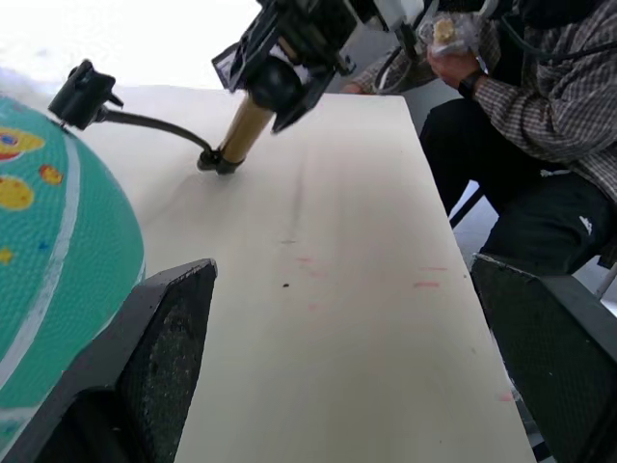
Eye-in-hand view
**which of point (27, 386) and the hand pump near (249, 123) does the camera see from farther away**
the hand pump near (249, 123)

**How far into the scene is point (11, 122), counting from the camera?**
roughly 15.5 cm

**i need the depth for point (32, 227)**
roughly 13.3 cm

